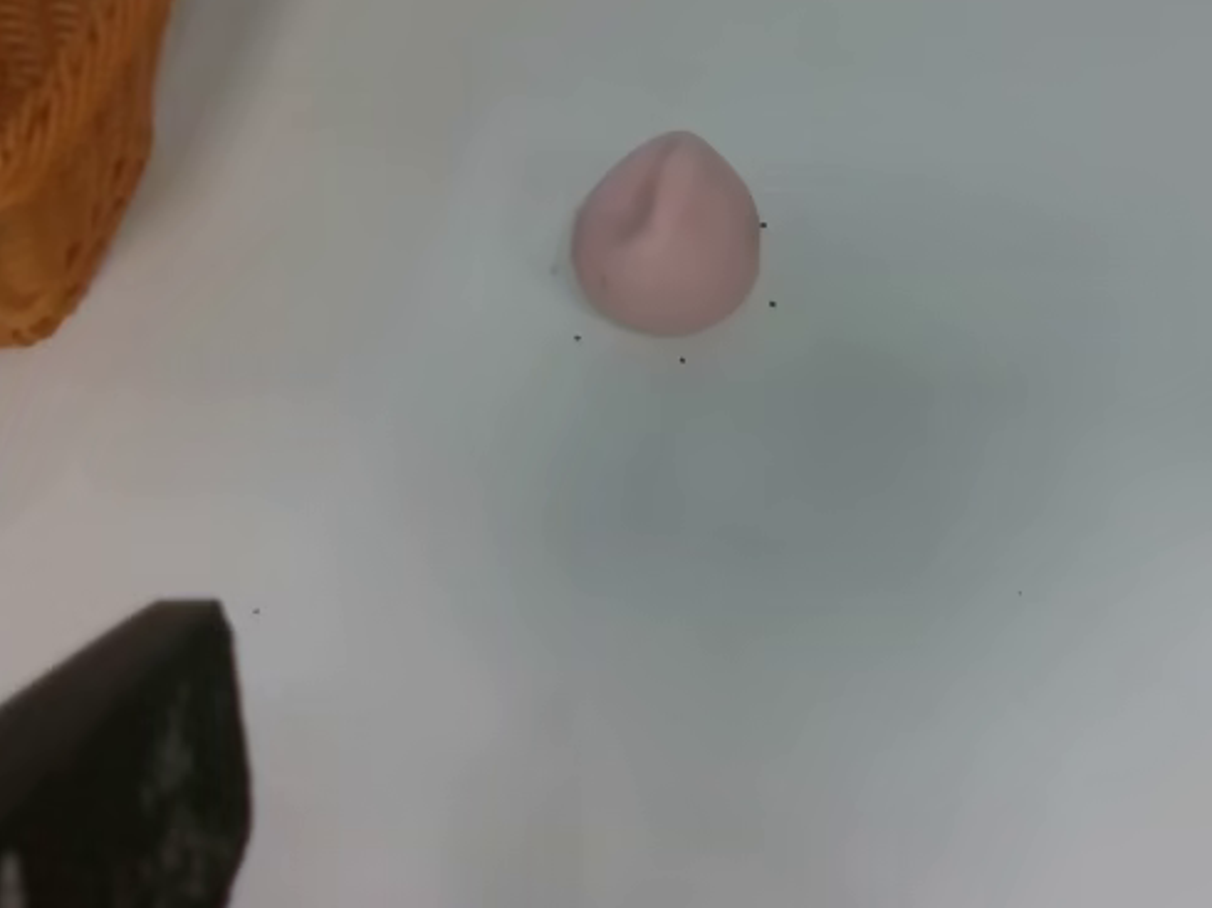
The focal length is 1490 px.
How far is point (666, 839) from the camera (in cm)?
38.5
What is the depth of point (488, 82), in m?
0.588
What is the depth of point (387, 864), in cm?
38.2
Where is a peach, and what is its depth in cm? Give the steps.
Location: (666, 236)
Edges: (600, 313), (737, 176)
Size in the image = √((737 − 600)² + (313 − 176)²) = 194 px
Real size ≈ 6.4 cm
Distance from the camera = focal length × real size / size in the image = 1490 × 6.4 / 194 = 49.2 cm
